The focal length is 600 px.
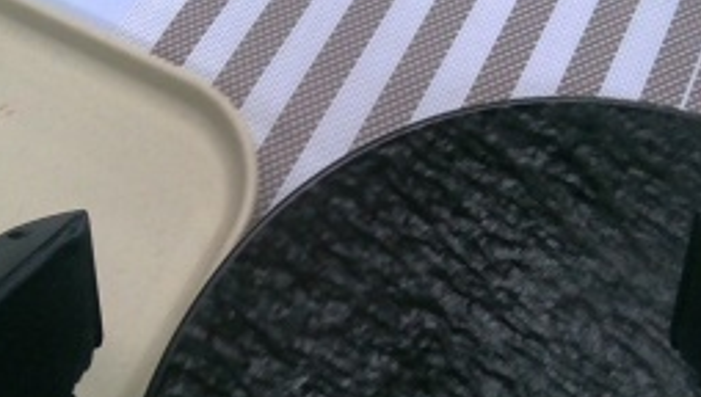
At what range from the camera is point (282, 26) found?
185 mm

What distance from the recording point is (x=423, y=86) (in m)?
0.180

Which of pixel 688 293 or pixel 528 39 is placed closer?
pixel 688 293

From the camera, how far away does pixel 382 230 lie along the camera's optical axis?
0.474 feet

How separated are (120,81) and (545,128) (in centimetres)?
11.9

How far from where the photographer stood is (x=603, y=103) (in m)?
0.152

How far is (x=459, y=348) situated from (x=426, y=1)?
0.109m

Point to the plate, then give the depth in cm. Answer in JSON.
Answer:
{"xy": [462, 332], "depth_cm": 14.2}

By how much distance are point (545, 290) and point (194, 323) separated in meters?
0.083

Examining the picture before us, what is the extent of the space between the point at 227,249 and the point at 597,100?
100 millimetres

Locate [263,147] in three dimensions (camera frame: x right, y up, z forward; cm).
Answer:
(-2.5, 1.5, 17.1)

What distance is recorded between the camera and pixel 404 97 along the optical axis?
17.8 cm

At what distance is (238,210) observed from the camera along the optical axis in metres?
0.159

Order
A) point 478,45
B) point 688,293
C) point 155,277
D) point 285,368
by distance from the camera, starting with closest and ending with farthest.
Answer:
point 688,293 → point 285,368 → point 155,277 → point 478,45

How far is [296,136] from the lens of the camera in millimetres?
173

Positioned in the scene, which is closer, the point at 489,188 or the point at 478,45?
the point at 489,188

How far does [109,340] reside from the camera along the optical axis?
0.152 m

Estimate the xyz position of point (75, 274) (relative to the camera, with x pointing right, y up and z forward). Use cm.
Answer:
(-3.9, -1.1, 8.4)
